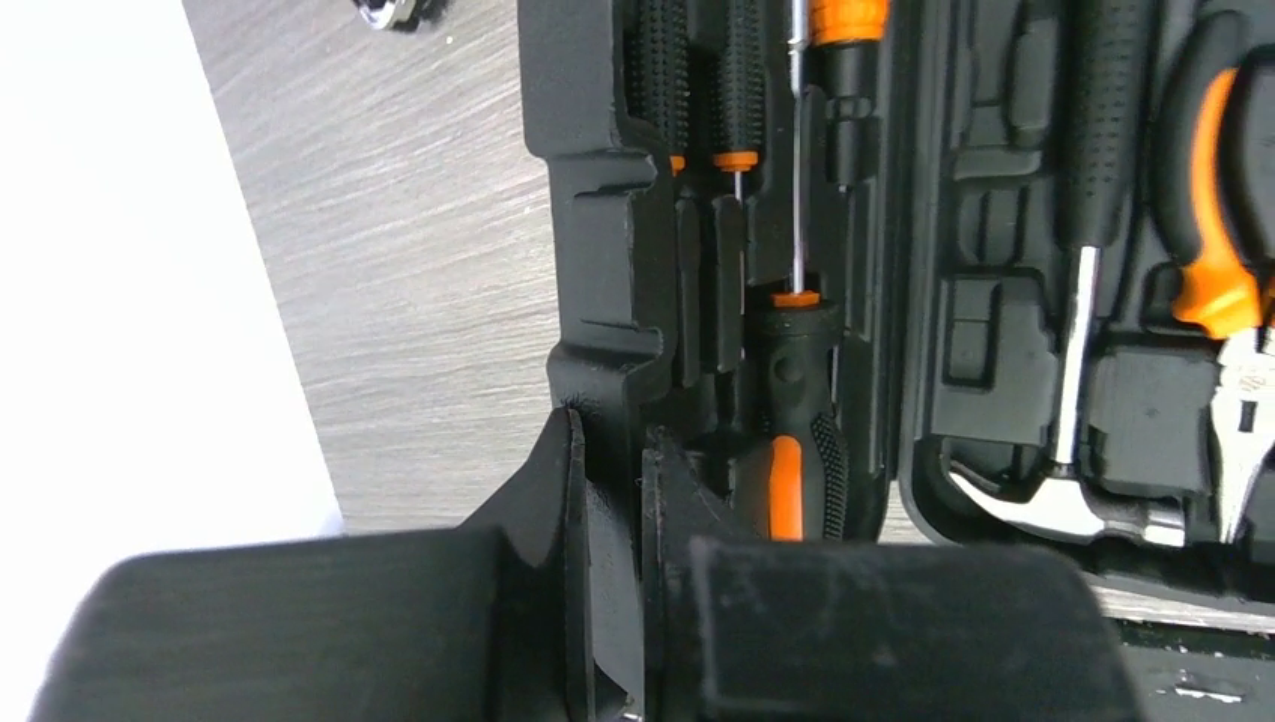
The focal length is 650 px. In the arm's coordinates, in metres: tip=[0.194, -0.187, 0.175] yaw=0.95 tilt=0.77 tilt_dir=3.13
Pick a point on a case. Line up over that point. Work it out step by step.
Case: at (940, 266)
Spot straight below the gripper: (798, 326)
Error right in the picture ≈ 0.054 m
Error up in the picture ≈ 0.031 m
Picture right, in the arm's axes = (cos(yaw), sin(yaw)) = (cos(0.95), sin(0.95)) = (0.582, 0.813)
Picture up, in the arm's axes = (-sin(yaw), cos(yaw)) = (-0.813, 0.582)
Move = error right · picture right + error up · picture up = 0.054 · (0.582, 0.813) + 0.031 · (-0.813, 0.582) = (0.006, 0.062) m
New position = tip + move = (0.194, -0.187) + (0.006, 0.062) = (0.200, -0.125) m
Length of the move = √(0.006² + 0.062²) = 0.062 m
Lined up before moving (within 0.02 m)? 0.062 ≥ 0.02, so no
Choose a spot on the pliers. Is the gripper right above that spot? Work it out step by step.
Pliers: at (1220, 300)
Spot straight below the gripper: (798, 326)
Error right in the picture ≈ 0.132 m
Error up in the picture ≈ 0.025 m
Picture right, in the arm's axes = (cos(yaw), sin(yaw)) = (cos(0.95), sin(0.95)) = (0.582, 0.813)
Picture up, in the arm's axes = (-sin(yaw), cos(yaw)) = (-0.813, 0.582)
Move = error right · picture right + error up · picture up = 0.132 · (0.582, 0.813) + 0.025 · (-0.813, 0.582) = (0.056, 0.122) m
New position = tip + move = (0.194, -0.187) + (0.056, 0.122) = (0.250, -0.065) m
Length of the move = √(0.056² + 0.122²) = 0.134 m
Lined up (within 0.02 m)? 0.134 ≥ 0.02, so no
